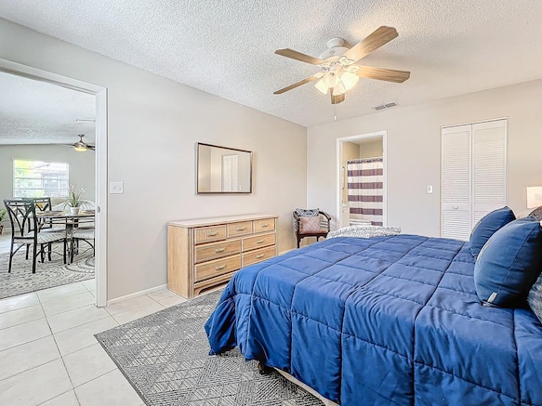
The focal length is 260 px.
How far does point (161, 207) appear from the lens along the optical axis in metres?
2.99

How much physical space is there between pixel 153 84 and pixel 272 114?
203 cm

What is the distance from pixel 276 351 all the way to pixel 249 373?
1.07 ft

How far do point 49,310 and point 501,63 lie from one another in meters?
5.00

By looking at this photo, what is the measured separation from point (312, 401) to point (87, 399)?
3.96 ft

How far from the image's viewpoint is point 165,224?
9.90 ft

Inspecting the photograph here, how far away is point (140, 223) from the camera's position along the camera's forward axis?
2810 millimetres

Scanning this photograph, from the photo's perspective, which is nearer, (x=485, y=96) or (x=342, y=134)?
(x=485, y=96)

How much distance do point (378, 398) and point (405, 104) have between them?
12.7 feet

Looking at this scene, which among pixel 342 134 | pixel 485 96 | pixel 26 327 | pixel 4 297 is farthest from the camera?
pixel 342 134

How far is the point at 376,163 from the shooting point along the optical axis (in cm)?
607

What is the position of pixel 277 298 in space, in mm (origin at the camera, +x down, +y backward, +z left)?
(517, -1414, -36)

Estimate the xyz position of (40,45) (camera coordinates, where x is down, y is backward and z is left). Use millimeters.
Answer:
(-1312, -2136, 1920)

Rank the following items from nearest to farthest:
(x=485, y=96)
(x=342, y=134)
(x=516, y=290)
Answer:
(x=516, y=290) < (x=485, y=96) < (x=342, y=134)

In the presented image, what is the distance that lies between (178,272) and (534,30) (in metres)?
3.89

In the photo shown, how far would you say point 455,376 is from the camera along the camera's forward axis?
894 mm

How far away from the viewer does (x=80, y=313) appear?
93.8 inches

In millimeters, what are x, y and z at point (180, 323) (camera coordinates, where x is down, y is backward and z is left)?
(1015, -2210, 758)

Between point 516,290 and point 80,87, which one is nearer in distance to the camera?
point 516,290

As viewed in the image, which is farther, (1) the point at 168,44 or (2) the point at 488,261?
(1) the point at 168,44

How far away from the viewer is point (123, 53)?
2439 mm

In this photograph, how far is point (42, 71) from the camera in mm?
2155

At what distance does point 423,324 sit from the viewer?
38.3 inches
